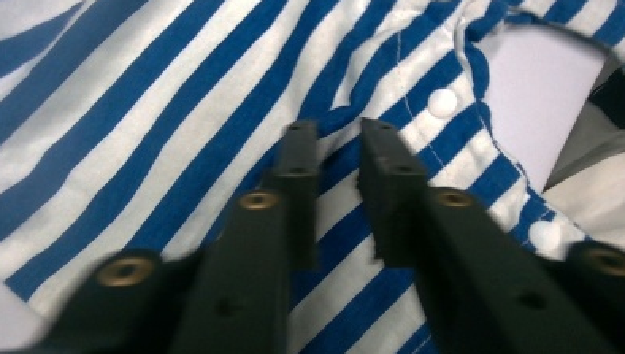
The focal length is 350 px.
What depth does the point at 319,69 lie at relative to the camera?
0.125m

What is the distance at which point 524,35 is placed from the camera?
0.421 ft

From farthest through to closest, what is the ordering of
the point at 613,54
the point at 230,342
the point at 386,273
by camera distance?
the point at 613,54 > the point at 386,273 > the point at 230,342

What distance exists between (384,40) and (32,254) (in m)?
0.139

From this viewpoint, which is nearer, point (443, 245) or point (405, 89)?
point (443, 245)

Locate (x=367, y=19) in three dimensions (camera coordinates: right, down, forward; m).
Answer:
(0.021, -0.060, 0.130)

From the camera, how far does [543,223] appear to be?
4.08 inches

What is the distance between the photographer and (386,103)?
0.115 meters

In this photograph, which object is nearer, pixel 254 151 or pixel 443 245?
pixel 443 245

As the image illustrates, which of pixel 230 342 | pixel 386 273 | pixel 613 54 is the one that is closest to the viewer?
pixel 230 342

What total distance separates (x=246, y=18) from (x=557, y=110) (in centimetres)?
11.8

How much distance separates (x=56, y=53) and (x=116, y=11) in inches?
1.04

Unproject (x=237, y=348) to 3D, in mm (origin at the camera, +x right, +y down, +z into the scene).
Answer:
(-10, 22, 45)

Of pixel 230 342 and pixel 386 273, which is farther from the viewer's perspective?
pixel 386 273

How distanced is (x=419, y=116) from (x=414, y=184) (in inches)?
1.67

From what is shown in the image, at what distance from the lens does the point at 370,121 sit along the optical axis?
0.109 meters

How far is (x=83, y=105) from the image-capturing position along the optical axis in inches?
4.72

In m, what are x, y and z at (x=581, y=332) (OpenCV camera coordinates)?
(0.036, 0.021, 0.045)

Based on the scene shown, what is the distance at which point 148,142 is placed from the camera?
0.125 m

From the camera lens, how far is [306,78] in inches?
4.78

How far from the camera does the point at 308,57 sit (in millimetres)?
127

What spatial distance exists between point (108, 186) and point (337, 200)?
7.9cm

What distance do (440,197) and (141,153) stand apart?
0.333 feet
